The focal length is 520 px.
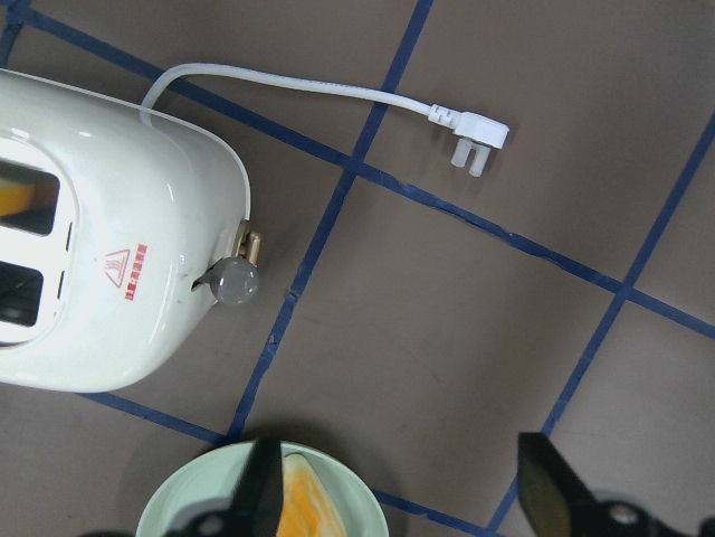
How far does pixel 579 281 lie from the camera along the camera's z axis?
1.334 feet

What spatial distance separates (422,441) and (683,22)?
37.0 centimetres

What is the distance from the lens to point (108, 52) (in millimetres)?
348

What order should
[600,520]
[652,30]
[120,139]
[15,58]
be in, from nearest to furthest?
[600,520]
[120,139]
[15,58]
[652,30]

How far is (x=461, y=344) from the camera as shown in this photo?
410 mm

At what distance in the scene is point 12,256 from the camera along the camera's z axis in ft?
0.72

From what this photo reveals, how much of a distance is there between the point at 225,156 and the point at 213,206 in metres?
0.09

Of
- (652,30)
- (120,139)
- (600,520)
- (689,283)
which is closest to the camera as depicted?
(600,520)

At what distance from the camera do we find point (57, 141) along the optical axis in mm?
206

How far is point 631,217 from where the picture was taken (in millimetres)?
399

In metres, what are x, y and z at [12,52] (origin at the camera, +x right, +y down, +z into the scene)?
(-0.232, -0.144, 0.344)

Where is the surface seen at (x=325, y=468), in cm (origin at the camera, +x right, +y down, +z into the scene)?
(-2.7, 15.6, 40.7)

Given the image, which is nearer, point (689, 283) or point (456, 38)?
point (456, 38)

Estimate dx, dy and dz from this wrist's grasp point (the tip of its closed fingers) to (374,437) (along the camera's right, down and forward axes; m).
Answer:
(0.000, 0.079, 0.261)

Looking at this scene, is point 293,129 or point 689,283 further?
point 689,283

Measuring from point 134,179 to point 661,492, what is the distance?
488 mm

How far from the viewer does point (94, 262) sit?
0.711 ft

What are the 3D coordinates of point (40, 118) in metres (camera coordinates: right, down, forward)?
(-0.127, -0.060, 0.205)

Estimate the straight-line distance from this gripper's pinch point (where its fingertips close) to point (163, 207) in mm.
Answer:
137

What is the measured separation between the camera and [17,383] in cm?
23.1

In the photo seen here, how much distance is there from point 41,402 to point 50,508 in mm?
92

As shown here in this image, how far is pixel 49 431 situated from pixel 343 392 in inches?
9.00

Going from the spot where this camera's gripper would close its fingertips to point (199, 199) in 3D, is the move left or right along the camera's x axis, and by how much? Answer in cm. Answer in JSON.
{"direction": "left", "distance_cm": 8.3}

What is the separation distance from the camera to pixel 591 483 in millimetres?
445

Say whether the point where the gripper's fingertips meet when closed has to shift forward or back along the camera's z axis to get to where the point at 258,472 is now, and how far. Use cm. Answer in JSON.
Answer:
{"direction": "back", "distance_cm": 3.2}

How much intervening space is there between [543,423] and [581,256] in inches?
5.57

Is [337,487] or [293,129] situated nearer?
[293,129]
